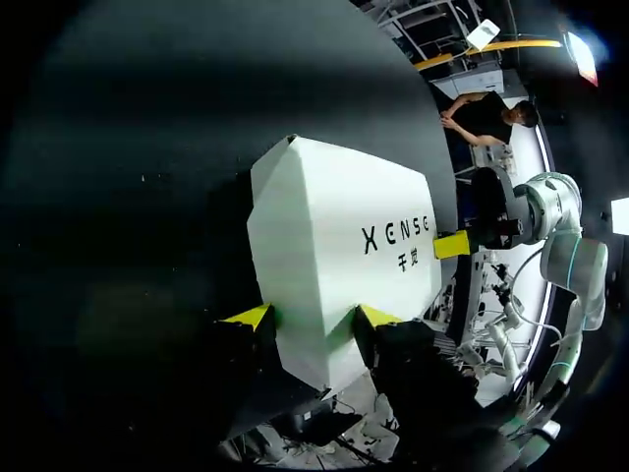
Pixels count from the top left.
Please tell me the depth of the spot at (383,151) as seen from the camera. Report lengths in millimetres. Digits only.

230

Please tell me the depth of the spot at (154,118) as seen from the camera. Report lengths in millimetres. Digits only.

76

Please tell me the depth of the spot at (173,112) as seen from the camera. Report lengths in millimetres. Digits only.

84

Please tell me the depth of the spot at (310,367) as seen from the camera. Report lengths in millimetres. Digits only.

99

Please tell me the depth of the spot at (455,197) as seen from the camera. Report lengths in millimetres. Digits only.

556

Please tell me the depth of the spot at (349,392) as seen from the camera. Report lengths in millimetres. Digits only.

1381

